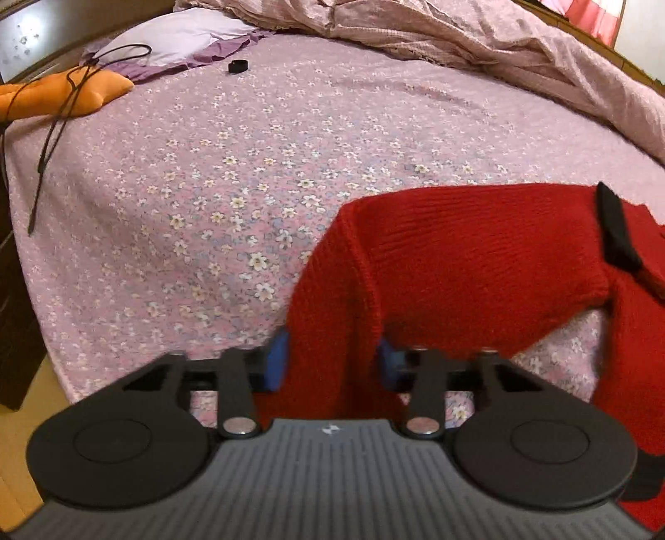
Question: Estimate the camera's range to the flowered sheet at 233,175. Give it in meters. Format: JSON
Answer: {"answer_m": 0.224}

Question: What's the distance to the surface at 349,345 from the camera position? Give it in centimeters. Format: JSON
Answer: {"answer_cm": 14.3}

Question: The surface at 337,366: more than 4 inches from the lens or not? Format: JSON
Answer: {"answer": true}

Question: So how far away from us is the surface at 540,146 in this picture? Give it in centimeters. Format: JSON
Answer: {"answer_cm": 32.2}

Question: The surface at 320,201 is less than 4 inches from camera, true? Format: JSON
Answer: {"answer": false}

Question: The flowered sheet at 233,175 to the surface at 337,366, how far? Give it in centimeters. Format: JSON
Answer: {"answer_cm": 16.2}

